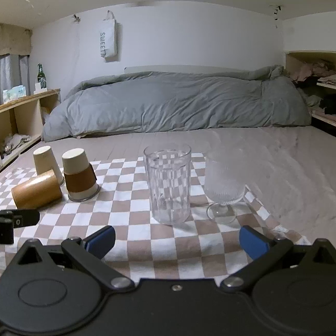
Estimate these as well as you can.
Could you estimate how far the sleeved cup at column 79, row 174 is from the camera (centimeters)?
approximately 38.7cm

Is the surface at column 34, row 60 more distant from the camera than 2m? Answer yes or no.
no

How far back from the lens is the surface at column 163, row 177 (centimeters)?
approximately 29.1cm

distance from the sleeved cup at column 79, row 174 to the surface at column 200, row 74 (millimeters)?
approximately 1230mm

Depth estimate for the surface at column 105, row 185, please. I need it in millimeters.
approximately 452mm

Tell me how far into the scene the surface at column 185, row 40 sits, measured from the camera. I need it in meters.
approximately 1.230m

